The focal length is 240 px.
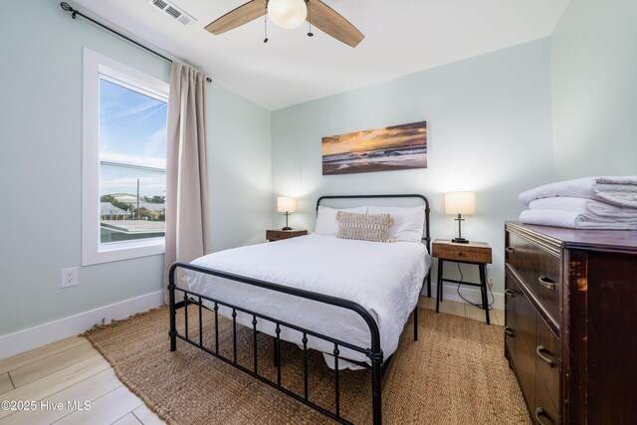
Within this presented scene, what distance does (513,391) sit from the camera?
1301 millimetres

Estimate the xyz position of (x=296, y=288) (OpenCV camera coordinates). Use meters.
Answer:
(-0.11, 0.37, 1.17)

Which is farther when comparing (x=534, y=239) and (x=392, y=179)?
(x=392, y=179)

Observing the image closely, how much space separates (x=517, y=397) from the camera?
1.26 metres

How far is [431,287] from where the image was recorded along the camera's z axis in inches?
107

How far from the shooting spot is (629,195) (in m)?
0.82

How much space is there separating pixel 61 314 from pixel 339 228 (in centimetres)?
246

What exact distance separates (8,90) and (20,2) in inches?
24.9

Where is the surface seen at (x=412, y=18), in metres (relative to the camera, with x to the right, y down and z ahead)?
(0.79, -1.64, 2.01)

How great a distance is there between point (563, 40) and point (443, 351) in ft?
8.78

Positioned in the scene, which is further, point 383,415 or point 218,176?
point 218,176

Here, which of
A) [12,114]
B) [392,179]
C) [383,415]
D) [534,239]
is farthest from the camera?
[392,179]

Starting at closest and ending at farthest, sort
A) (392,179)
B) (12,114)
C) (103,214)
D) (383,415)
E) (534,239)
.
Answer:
(534,239) → (383,415) → (12,114) → (103,214) → (392,179)

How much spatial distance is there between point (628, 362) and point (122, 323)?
2948 mm

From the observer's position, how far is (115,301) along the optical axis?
2158 millimetres

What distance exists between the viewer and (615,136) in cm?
135

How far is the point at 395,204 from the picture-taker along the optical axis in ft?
9.64

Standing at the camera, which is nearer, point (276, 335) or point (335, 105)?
point (276, 335)

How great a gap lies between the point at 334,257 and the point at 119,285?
2.04 metres

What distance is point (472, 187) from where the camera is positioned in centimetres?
254

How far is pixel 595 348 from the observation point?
0.62 m

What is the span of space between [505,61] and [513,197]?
138 cm

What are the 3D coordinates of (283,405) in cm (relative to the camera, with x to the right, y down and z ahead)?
(-18, 99, 122)
